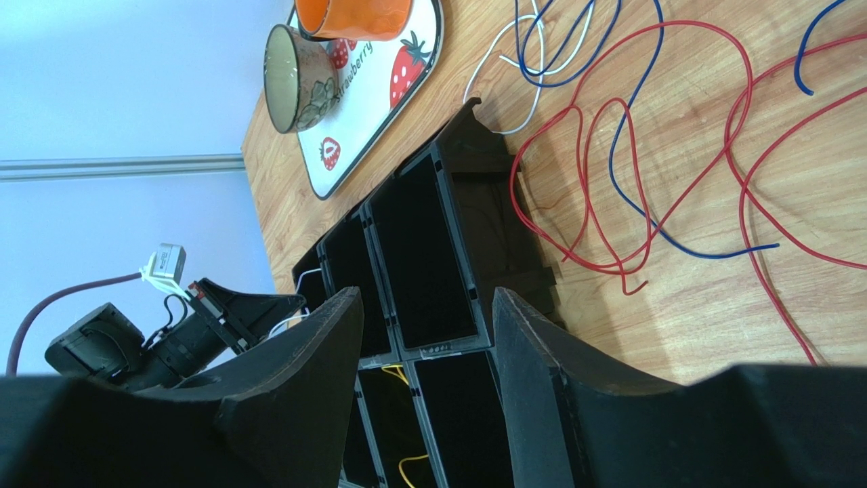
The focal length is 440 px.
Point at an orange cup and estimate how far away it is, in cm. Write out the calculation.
Pixel: (374, 26)
Edge pixels: (299, 20), (406, 20)
Size in pixels = 406 − 299 = 107 px
Real size ≈ 10.3 cm
Depth = focal length × real size / size in pixels = 440 × 10.3 / 107 = 42.4 cm
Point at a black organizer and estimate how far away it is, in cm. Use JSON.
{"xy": [431, 245], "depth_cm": 41.4}
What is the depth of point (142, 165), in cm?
91.6
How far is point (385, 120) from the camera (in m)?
0.47
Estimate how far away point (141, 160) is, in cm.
91.6
